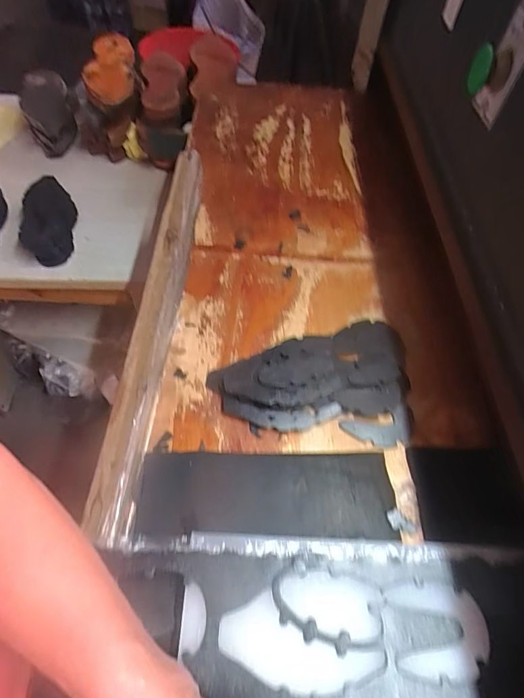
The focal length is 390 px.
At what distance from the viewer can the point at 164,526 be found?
35.2 centimetres

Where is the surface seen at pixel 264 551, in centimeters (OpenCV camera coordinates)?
(0.2, 16.7, 32.2)

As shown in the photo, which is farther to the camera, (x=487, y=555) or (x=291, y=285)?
(x=291, y=285)

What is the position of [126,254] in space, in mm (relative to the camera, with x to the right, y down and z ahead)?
(-272, -189, 785)

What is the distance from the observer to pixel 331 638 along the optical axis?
0.293 meters

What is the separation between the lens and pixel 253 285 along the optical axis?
515 mm

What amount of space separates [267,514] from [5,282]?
0.687 metres

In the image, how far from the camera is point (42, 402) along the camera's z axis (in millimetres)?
1327

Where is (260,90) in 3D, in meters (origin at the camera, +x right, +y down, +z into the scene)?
(-0.003, -0.515, 0.780)

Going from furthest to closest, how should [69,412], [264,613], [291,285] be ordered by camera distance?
[69,412]
[291,285]
[264,613]

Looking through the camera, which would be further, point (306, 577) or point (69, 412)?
point (69, 412)

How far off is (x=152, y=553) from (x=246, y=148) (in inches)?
24.29

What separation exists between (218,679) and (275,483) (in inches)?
5.93

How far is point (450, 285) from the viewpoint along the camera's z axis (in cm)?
47.7

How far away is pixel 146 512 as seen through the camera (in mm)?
360

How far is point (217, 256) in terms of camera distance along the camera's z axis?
1.759 feet

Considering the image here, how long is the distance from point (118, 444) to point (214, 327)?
174mm

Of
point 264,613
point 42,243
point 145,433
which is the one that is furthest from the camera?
point 42,243

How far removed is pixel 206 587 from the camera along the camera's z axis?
0.306 meters

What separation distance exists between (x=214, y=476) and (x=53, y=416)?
1.130m

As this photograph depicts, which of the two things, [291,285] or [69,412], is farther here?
[69,412]

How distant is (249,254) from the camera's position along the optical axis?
1.772ft

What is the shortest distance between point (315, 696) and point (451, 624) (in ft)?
0.381
